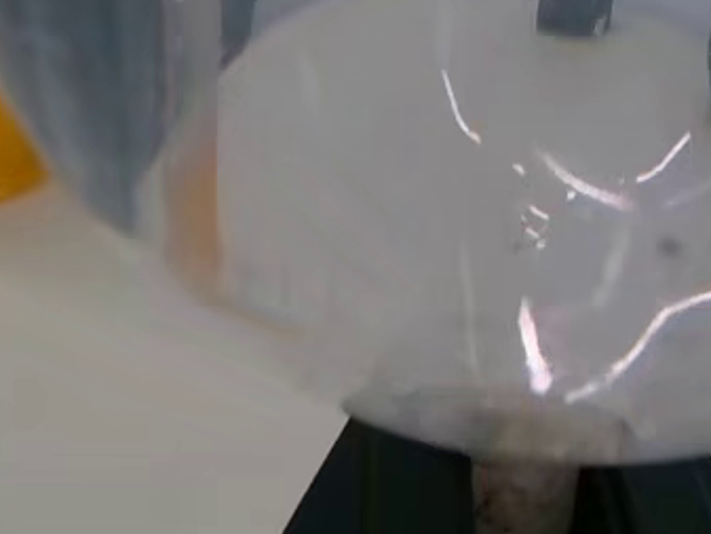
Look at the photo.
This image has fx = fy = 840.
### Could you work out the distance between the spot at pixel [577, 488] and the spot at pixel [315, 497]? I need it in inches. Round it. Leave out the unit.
1

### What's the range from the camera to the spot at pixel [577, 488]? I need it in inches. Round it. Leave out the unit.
3

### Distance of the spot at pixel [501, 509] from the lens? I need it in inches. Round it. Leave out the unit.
3

